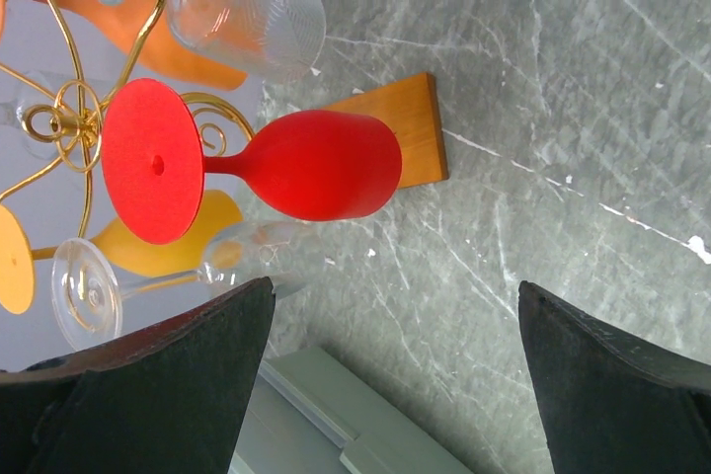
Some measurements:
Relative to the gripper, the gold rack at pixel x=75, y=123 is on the left.
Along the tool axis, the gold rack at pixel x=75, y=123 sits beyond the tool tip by 138 millimeters.
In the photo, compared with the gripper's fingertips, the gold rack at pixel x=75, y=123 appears higher.
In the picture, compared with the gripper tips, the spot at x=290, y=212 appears higher.
